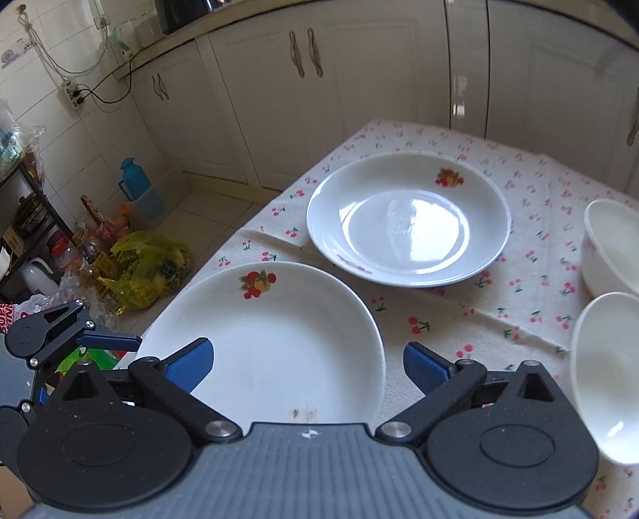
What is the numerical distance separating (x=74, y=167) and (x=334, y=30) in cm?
143.2

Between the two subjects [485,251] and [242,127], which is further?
[242,127]

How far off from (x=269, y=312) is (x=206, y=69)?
1.023 m

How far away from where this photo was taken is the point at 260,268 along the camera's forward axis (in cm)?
22.7

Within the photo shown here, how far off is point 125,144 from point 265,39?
3.743 ft

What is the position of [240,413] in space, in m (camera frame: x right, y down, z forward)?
(-0.047, 0.093, 0.180)

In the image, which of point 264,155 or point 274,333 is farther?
point 264,155

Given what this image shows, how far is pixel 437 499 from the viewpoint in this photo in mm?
36

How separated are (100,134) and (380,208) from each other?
163.4 centimetres

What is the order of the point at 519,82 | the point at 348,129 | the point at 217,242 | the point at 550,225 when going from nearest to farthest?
1. the point at 550,225
2. the point at 519,82
3. the point at 348,129
4. the point at 217,242

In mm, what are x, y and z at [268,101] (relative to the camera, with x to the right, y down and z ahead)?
(-131, -547, 819)

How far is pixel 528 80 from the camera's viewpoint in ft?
1.200

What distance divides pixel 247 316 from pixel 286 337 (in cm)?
3.5

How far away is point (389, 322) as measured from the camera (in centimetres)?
20.9

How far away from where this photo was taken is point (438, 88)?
0.513m

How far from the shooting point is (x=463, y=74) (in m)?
0.451

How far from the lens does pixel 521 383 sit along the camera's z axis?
0.219 feet

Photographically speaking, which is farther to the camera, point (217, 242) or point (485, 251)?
point (217, 242)

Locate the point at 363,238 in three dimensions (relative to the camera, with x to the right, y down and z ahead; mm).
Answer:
(49, -32, 266)

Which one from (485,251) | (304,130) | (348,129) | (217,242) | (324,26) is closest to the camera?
(485,251)

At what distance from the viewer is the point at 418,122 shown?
611 millimetres

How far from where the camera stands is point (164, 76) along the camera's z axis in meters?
0.958

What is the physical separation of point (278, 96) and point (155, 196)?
36.72 inches
